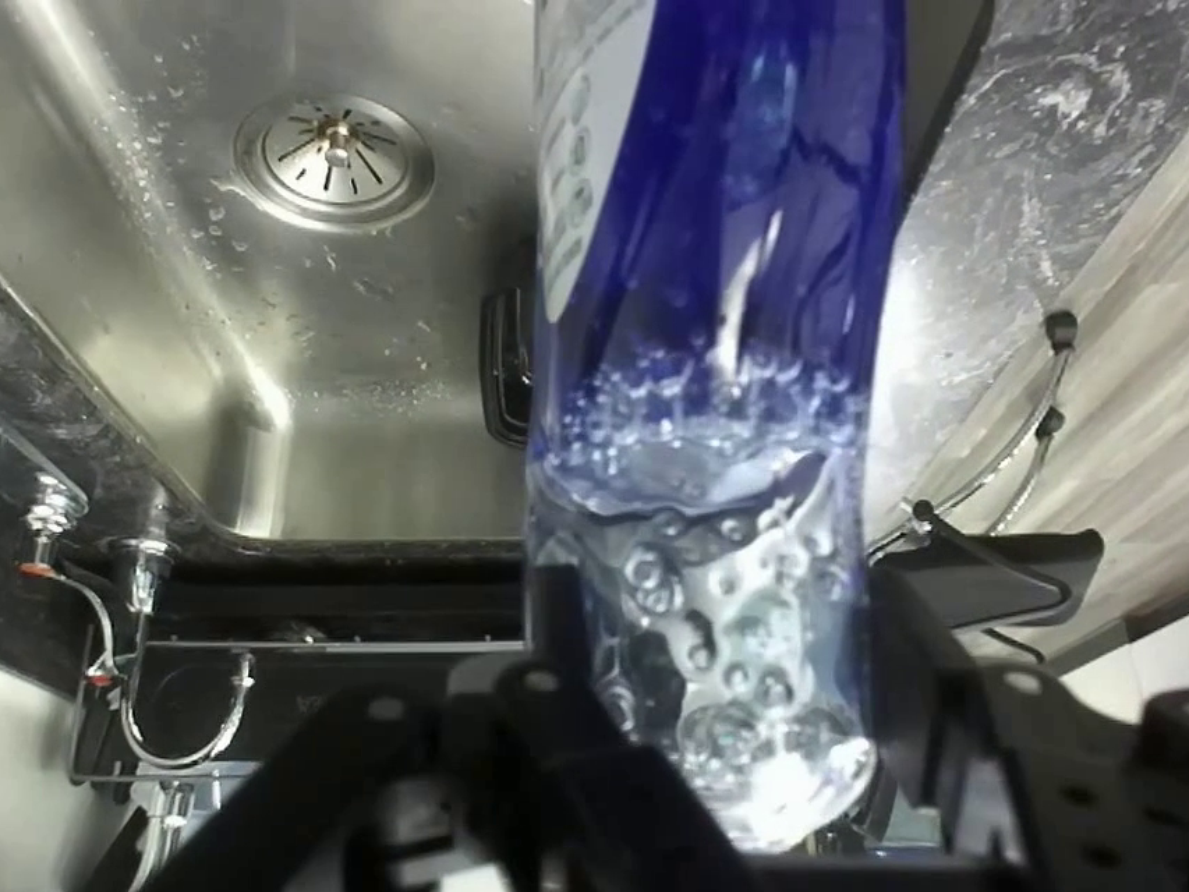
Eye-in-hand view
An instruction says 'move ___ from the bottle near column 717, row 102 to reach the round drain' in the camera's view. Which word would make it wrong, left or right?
Right

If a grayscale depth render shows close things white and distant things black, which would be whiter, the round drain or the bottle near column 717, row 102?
The bottle

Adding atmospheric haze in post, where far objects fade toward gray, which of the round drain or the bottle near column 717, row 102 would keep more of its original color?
The bottle

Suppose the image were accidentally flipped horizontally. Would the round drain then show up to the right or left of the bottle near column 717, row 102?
Right

